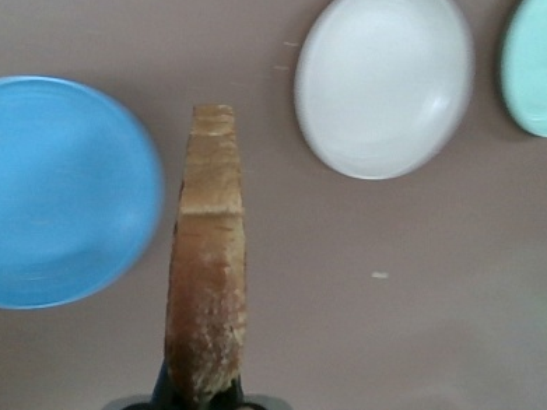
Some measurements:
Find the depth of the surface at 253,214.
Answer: 55.0 cm.
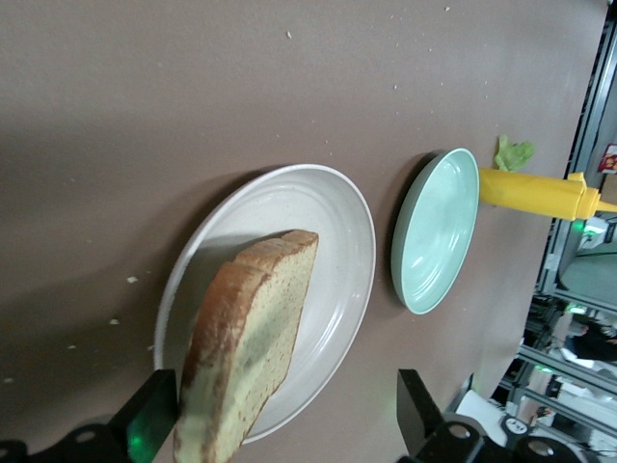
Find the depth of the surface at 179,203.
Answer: 20.7 cm.
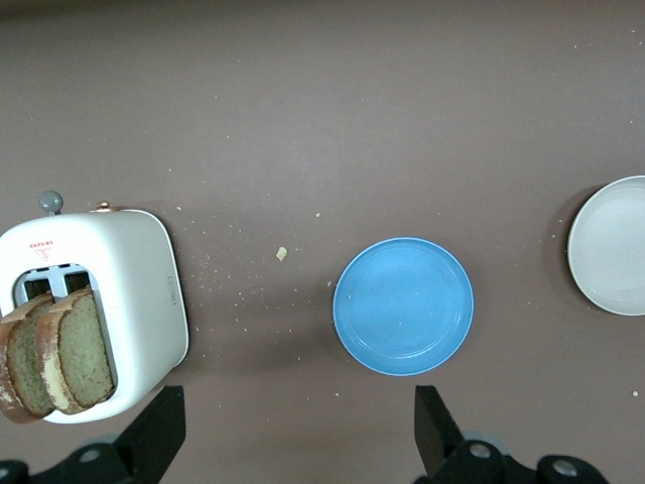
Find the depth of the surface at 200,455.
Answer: 58.7 cm.
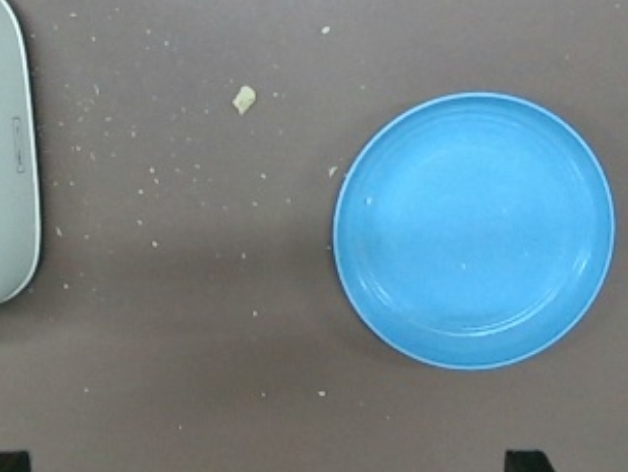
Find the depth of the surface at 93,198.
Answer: 57.9 cm.
